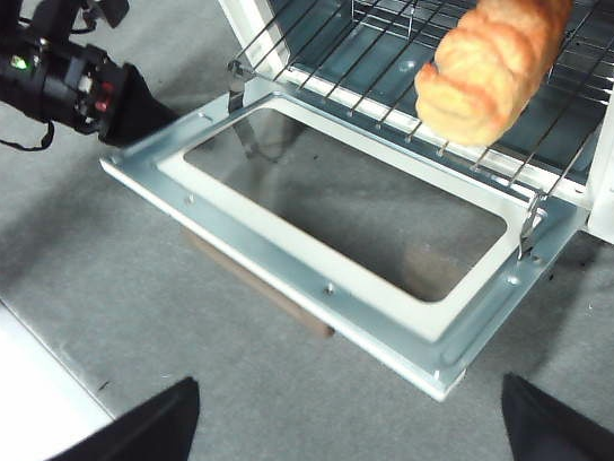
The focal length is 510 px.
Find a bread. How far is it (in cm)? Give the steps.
Pixel: (488, 62)
Opposite edges: (451, 29), (536, 90)
Size in the image = sqrt((536 - 451)^2 + (90 - 29)^2) = 105 px
Actual size: about 5.9 cm
Depth = focal length * actual size / size in the image = 510 * 5.9 / 105 = 28.7 cm
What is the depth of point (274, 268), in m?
0.29
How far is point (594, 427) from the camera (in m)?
0.09
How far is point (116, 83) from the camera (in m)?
0.39
